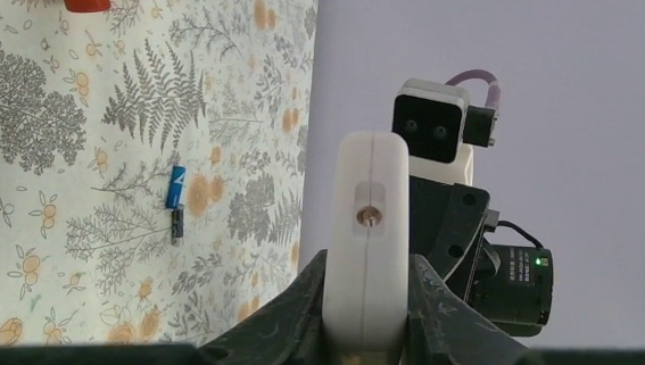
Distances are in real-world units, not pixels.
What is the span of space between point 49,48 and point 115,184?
0.380 ft

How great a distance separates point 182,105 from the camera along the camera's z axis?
1.641 ft

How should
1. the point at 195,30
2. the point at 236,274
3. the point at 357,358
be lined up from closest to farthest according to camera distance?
the point at 357,358 < the point at 195,30 < the point at 236,274

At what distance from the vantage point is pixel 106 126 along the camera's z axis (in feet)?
1.32

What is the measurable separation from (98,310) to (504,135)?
26.51 inches

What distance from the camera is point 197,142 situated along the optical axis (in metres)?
0.53

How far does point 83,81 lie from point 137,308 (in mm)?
202

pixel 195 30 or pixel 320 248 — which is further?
pixel 320 248

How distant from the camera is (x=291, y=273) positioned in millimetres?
868

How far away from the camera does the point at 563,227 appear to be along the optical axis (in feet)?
2.62

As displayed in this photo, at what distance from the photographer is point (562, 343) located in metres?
0.80

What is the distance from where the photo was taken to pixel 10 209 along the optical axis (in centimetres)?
32.6

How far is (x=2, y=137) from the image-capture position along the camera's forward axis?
0.32m

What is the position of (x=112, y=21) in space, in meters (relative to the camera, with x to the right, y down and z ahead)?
(-0.159, -0.123, 0.399)

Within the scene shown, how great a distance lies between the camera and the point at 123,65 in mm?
415

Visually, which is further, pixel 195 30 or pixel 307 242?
pixel 307 242

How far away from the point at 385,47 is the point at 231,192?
16.91 inches

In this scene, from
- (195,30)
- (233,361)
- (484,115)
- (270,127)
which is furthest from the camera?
(270,127)

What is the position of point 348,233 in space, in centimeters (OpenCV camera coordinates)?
(0.6, 1.1, 10.2)

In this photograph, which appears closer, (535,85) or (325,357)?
(325,357)

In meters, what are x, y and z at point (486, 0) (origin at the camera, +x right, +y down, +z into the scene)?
(0.287, -0.318, 0.834)

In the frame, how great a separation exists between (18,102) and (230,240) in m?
0.33

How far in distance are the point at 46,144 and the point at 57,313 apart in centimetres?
11.9
